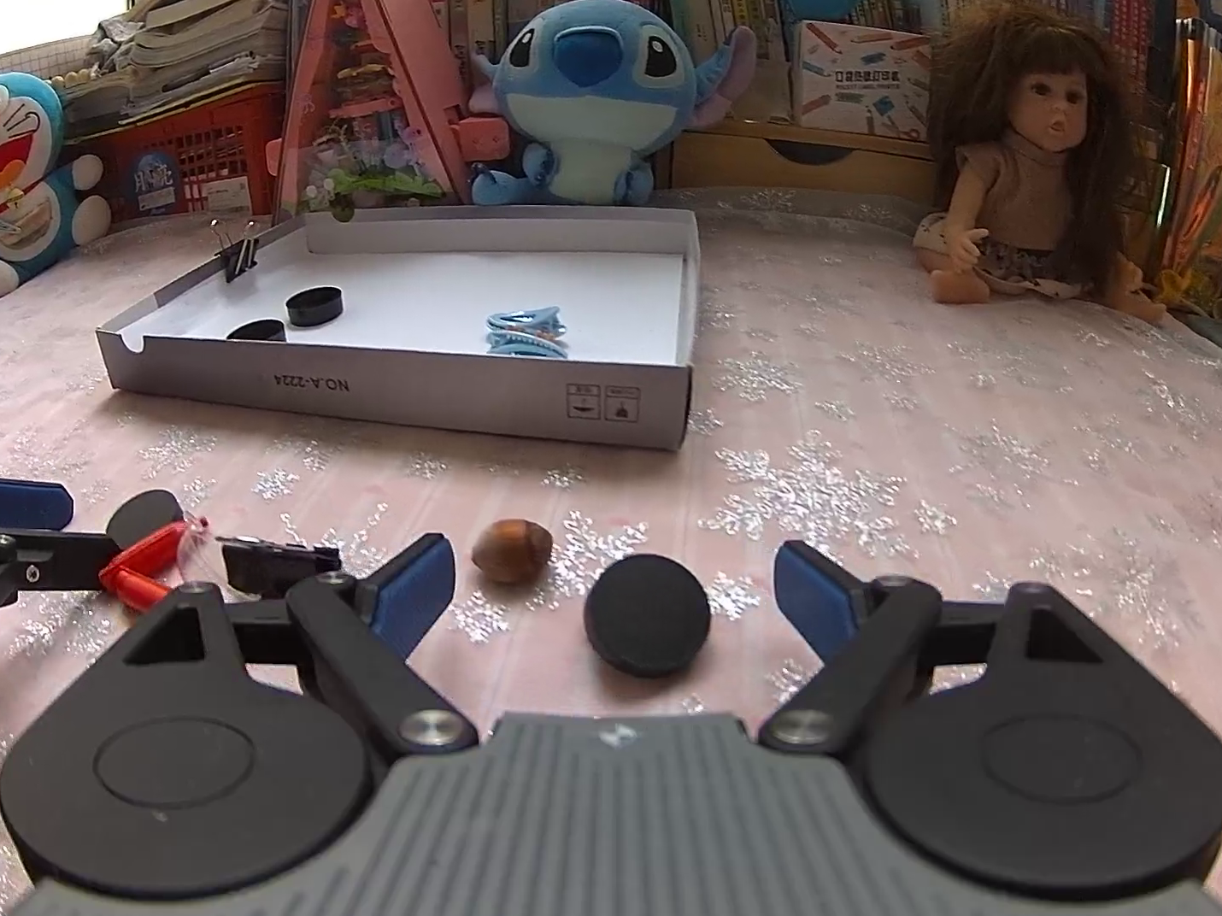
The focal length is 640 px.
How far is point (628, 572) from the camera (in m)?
0.164
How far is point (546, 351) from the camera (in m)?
0.282
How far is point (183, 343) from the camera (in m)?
0.239
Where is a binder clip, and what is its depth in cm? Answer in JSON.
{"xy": [240, 250], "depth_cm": 36.5}
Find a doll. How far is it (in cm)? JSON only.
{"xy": [1031, 173], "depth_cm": 38.2}
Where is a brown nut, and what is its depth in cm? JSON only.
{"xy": [511, 551], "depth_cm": 17.9}
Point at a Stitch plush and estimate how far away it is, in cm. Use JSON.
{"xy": [586, 96], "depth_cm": 40.1}
